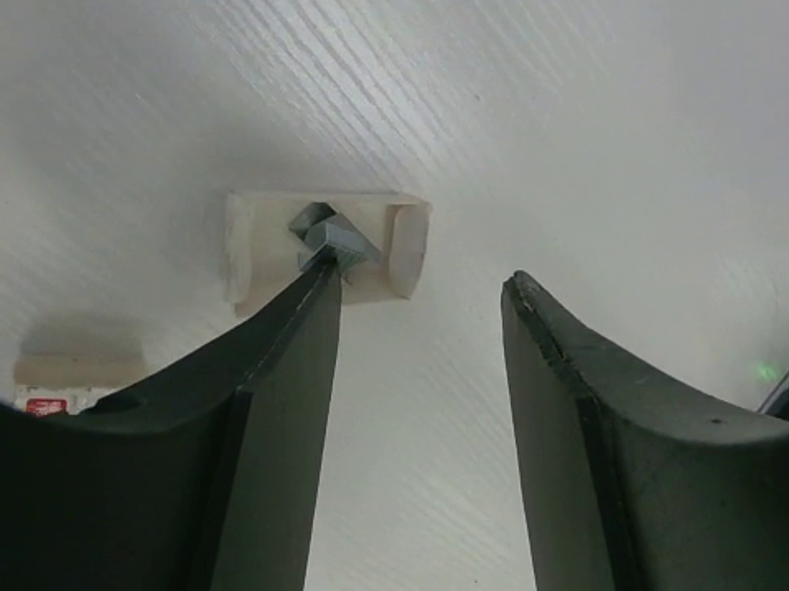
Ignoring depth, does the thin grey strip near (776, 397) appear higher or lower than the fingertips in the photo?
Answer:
lower
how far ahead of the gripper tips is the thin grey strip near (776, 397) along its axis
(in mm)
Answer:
48
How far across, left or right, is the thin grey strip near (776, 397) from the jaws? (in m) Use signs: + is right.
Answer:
+0.174
